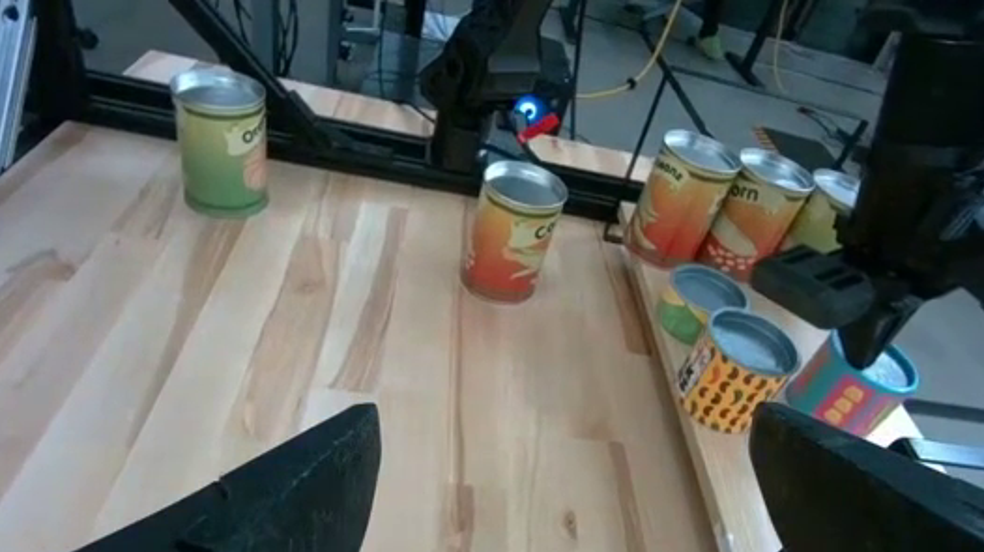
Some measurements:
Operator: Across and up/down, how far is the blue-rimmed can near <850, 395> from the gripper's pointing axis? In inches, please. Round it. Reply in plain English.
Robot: The in-plane displacement from the gripper axis to the blue-rimmed can near <850, 395> amounts to 8 inches to the right and 5 inches down.
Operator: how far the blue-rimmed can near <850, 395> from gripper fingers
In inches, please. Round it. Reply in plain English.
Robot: The separation between the fingertips and the blue-rimmed can near <850, 395> measures 14 inches.
